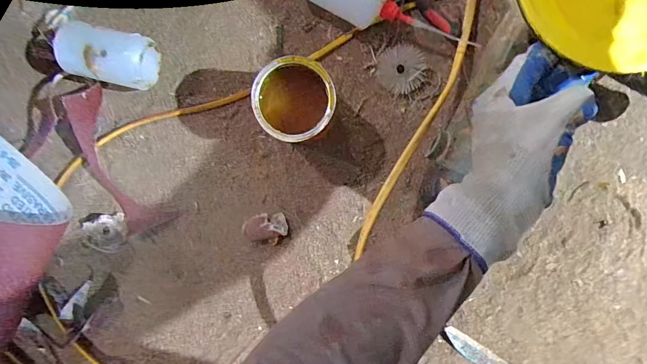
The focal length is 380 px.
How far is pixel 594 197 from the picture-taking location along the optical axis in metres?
0.39

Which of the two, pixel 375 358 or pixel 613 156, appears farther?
pixel 613 156

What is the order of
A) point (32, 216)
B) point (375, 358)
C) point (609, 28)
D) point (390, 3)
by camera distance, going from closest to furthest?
1. point (375, 358)
2. point (609, 28)
3. point (390, 3)
4. point (32, 216)

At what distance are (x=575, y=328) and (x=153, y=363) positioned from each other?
0.46 meters

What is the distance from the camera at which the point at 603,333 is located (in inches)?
15.79

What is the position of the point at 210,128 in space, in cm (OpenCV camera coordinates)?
(-12.3, -5.8, 41.7)

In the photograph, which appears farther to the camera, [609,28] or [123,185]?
[123,185]

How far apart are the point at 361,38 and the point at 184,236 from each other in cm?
28.7

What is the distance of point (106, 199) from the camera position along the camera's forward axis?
0.43 metres

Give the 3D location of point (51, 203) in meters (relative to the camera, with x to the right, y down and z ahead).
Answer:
(-0.297, 0.024, 0.415)

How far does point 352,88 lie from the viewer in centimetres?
40.7

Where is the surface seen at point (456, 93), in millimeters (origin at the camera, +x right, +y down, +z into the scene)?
(138, -92, 397)

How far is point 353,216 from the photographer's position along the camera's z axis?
1.351ft

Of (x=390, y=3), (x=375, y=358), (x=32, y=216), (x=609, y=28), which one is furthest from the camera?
(x=32, y=216)

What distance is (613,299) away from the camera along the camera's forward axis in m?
0.40

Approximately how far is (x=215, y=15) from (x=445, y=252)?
0.35m

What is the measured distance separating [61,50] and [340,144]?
29.7 cm

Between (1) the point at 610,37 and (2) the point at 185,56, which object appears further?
(2) the point at 185,56

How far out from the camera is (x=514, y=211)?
244 mm

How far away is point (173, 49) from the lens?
42.0cm

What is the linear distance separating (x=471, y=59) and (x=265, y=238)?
291 millimetres

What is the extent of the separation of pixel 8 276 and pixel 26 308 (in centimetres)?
5.8

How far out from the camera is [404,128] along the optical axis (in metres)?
0.40
